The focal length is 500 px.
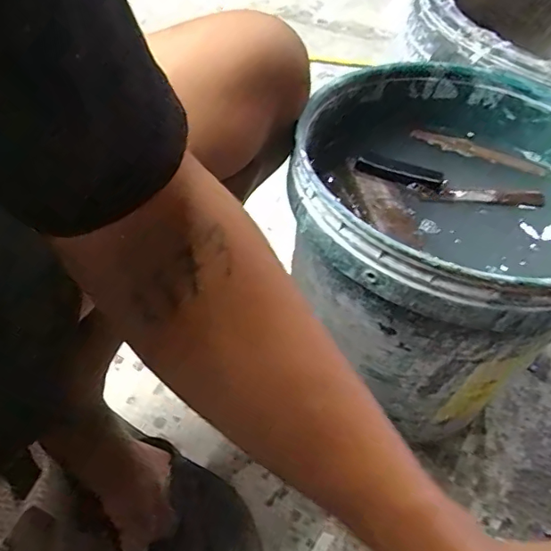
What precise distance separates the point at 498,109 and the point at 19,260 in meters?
0.492

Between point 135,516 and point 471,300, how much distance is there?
349 mm

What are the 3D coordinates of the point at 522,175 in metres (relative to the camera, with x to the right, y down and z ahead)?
(0.258, -0.105, 0.541)

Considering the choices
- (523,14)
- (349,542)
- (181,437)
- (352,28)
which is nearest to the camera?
(349,542)

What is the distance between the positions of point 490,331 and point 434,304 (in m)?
0.055

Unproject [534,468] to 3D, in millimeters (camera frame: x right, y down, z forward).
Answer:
(300, 224, 605)

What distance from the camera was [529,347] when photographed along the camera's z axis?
0.431 m

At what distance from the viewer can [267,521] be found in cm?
53.5

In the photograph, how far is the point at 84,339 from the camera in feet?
1.207

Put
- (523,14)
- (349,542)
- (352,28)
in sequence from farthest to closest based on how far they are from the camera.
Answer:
(352,28)
(523,14)
(349,542)

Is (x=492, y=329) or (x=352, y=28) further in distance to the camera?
(x=352, y=28)

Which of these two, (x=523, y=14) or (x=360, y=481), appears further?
(x=523, y=14)

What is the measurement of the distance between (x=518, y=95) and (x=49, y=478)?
59.3 cm

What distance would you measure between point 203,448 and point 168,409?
0.066 metres

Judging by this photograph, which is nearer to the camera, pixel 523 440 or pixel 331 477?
pixel 331 477

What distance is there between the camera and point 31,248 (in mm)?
327

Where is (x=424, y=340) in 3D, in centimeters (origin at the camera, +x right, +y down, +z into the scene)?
(12.1, 5.2, 41.6)

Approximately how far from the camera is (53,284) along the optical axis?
343 millimetres

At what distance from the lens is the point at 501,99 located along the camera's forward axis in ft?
1.793

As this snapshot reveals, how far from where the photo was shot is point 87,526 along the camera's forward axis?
446 millimetres

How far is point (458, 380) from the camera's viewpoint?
46.3 centimetres

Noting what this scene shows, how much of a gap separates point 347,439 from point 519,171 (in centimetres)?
43.1

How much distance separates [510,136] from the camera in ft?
1.853
